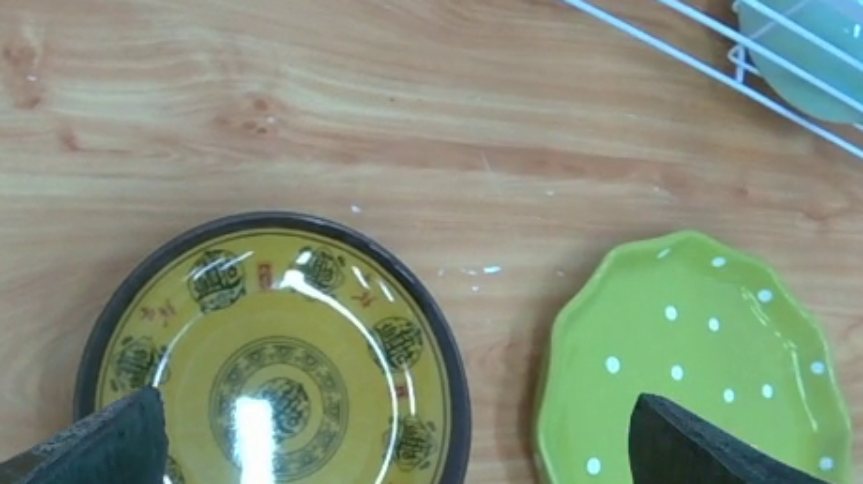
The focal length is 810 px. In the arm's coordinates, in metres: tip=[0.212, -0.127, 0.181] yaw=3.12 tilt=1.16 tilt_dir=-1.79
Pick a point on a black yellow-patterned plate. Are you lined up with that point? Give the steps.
Black yellow-patterned plate: at (271, 319)
Spot straight below the gripper: (215, 455)
Offset right in the image ≈ 0.018 m
Offset up in the image ≈ 0.051 m
Image right, in the arm's axes = (cos(yaw), sin(yaw)) = (cos(3.12), sin(3.12)) = (-1.000, 0.022)
Image up, in the arm's axes = (-sin(yaw), cos(yaw)) = (-0.022, -1.000)
Move = offset right * image right + offset up * image up = 0.018 * (-1.000, 0.022) + 0.051 * (-0.022, -1.000) = (-0.019, -0.051) m
Goal = tip + move = (0.212, -0.127) + (-0.019, -0.051) = (0.193, -0.178) m
Length of the move = sqrt((-0.019)^2 + (-0.051)^2) = 0.054 m
Lined up (within 0.02 m)? 0.054 >= 0.02, so no
